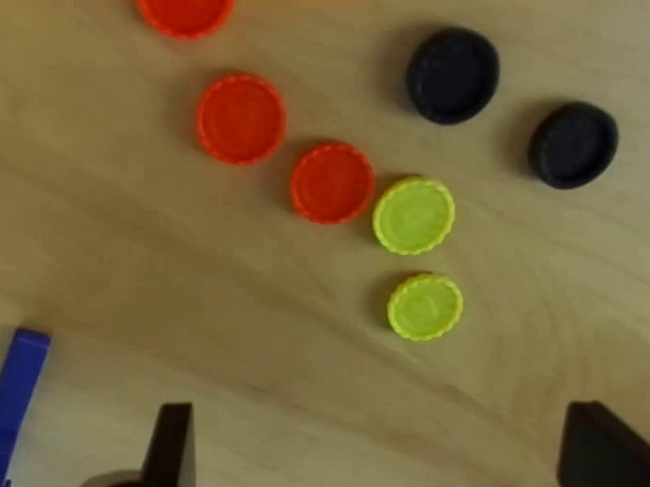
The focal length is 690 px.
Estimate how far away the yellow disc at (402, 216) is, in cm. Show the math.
Real size: about 3.2 cm
Edge pixels: (373, 216), (454, 216)
Apparent size = 454 - 373 = 81 px
Depth = focal length * real size / apparent size = 690 * 3.2 / 81 = 27.3 cm
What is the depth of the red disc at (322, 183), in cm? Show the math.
Real size: about 3.1 cm
Edge pixels: (291, 183), (373, 183)
Apparent size = 373 - 291 = 82 px
Depth = focal length * real size / apparent size = 690 * 3.1 / 82 = 26.1 cm
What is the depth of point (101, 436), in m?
0.335
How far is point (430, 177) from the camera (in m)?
0.266
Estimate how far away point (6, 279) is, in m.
0.280
